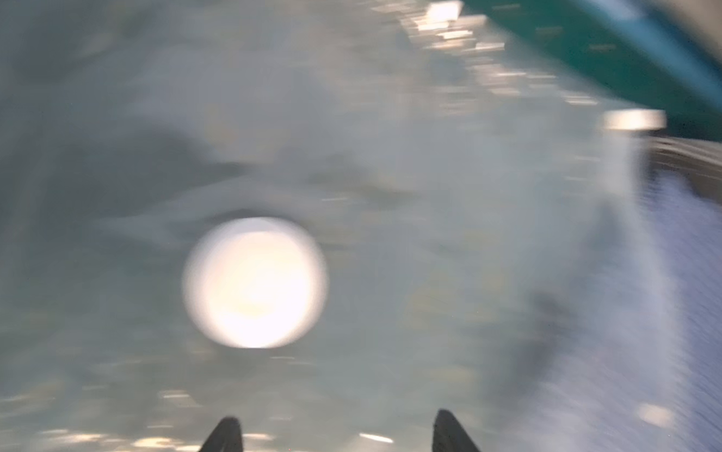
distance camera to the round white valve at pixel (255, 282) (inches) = 6
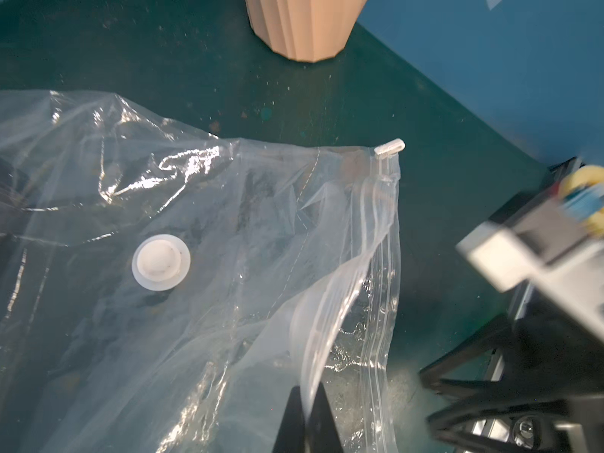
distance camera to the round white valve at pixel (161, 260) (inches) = 10
